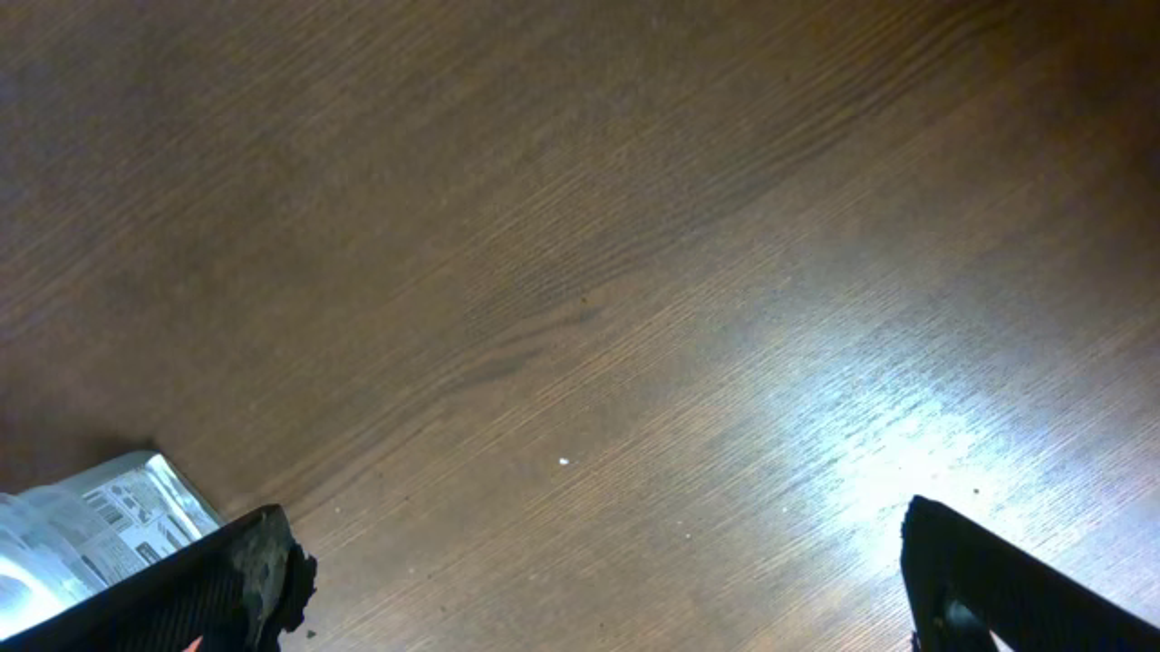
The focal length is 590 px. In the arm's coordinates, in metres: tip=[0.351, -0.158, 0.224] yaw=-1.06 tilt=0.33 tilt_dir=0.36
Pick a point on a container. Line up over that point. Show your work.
Container: pixel (95, 526)
Going straight down, the gripper lands at: (555, 342)
Offset right in the picture ≈ -0.204 m
Offset up in the picture ≈ -0.073 m
Picture right, in the arm's axes = (cos(yaw), sin(yaw)) = (cos(-1.06), sin(-1.06)) = (0.489, -0.872)
Picture up, in the arm's axes = (-sin(yaw), cos(yaw)) = (0.872, 0.489)
Move = offset right · picture right + offset up · picture up = -0.204 · (0.489, -0.872) + (-0.073) · (0.872, 0.489) = (-0.163, 0.142) m
New position = tip + move = (0.351, -0.158) + (-0.163, 0.142) = (0.188, -0.016) m
Length of the move = √((-0.163)² + 0.142²) = 0.216 m
Lined up to begin with (within 0.02 m)? 0.216 ≥ 0.02, so no
